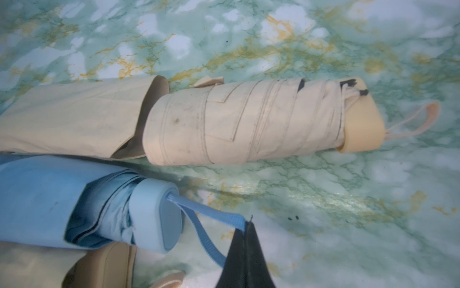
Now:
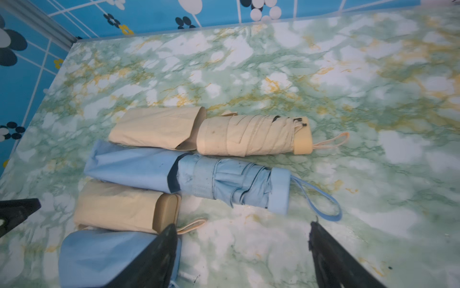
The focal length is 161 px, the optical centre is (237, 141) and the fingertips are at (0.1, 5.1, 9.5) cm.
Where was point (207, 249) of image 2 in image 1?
out of view
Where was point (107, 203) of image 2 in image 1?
out of view
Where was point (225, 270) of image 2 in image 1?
out of view
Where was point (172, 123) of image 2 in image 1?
[102, 109]
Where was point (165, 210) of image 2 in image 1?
[101, 274]
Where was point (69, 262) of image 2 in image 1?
out of view
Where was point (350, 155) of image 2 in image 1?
[436, 144]
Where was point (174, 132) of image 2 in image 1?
[106, 128]
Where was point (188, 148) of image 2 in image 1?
[137, 153]
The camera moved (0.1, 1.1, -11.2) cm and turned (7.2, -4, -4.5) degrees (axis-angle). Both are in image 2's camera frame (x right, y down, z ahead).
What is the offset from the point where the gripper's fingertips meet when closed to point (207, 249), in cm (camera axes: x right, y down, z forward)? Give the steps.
Match in image 1: out of view, so can't triangulate
Depth by eye ≈ 22.1 cm
Right of the camera ≈ -4.1 cm
Down from the camera ≈ 13.9 cm
From the fingertips = (right, down, depth) - fingertips = (-4.1, 13.9, 22.1) - (0.1, 5.1, 9.5) = (-4.2, 8.8, 12.6) cm
If I closed now, would that point be between the fingertips? no
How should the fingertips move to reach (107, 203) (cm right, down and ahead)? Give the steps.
Match in image 1: out of view, so can't triangulate
Depth by eye ≈ 22.7 cm
Right of the camera ≈ -18.5 cm
Down from the camera ≈ 8.2 cm
From the fingertips = (right, down, depth) - fingertips = (-18.5, 8.2, 22.7) - (0.1, 5.1, 9.5) = (-18.6, 3.1, 13.2) cm
If I closed now, would that point be between the fingertips? no
